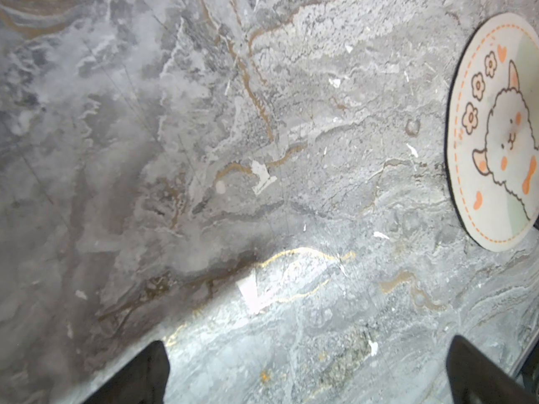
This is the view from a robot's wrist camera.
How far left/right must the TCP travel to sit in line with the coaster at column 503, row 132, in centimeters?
Roughly 16.1cm to the right.
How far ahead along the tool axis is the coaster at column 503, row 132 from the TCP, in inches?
6.4in from the fingertips.
